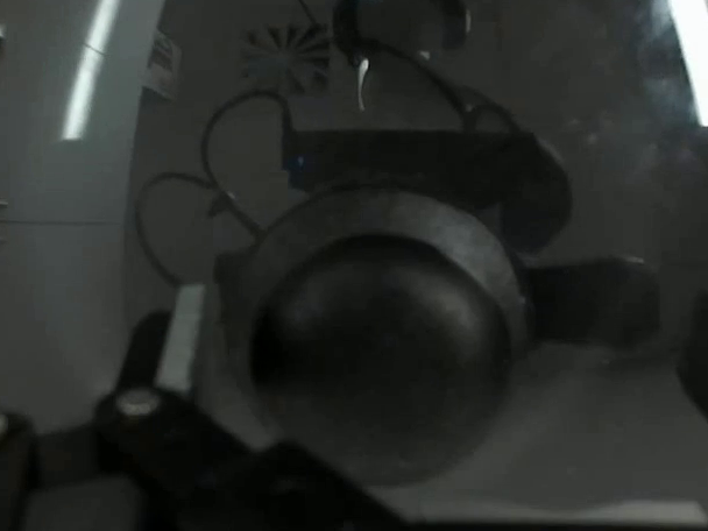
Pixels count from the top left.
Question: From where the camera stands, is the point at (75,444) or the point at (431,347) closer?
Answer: point at (75,444)

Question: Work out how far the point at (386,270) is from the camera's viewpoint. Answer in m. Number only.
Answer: 0.154

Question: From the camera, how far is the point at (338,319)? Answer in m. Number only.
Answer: 0.154

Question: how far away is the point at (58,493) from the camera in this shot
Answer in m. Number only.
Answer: 0.107

